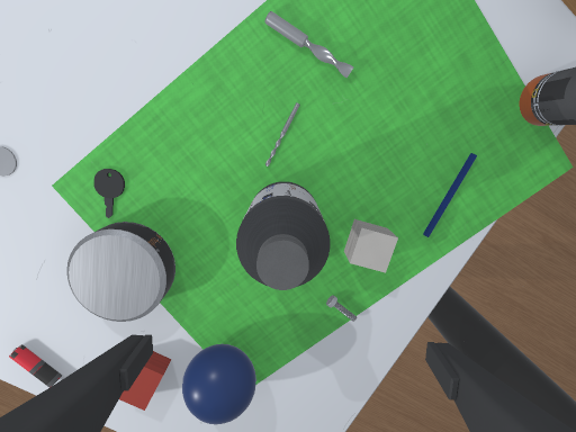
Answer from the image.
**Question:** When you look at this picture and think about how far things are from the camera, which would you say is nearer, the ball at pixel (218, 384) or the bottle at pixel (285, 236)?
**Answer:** bottle

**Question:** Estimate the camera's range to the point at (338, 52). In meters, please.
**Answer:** 0.298

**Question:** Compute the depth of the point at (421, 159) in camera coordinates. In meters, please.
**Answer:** 0.318

